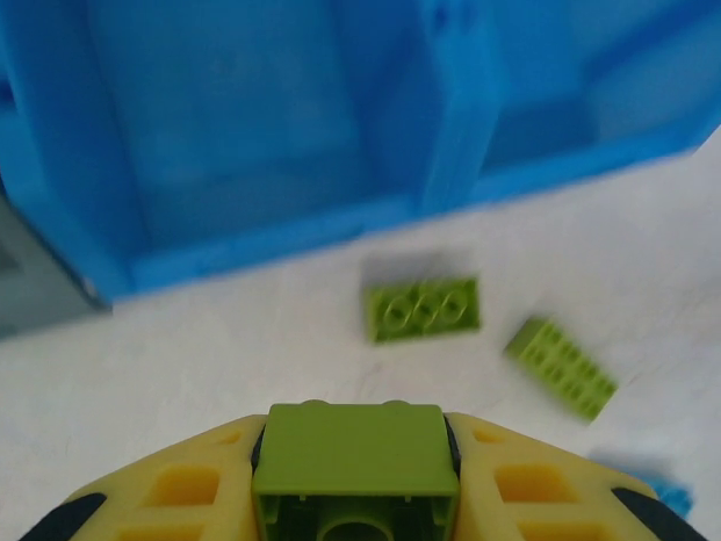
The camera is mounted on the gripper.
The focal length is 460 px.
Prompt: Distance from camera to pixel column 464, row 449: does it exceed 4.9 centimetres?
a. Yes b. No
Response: a

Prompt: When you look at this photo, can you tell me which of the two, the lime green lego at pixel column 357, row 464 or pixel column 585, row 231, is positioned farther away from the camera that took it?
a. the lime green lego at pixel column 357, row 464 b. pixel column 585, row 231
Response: b

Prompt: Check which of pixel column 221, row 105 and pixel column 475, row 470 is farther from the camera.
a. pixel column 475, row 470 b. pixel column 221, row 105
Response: b

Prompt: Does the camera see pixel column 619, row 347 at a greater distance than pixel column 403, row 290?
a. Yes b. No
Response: a

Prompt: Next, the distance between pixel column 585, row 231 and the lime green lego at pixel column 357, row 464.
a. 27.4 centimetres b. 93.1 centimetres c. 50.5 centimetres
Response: a

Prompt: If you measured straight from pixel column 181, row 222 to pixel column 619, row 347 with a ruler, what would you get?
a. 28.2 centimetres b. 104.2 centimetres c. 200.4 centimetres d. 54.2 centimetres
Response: a

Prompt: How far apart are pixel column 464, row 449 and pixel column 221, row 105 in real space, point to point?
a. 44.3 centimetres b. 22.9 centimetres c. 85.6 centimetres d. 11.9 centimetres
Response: b

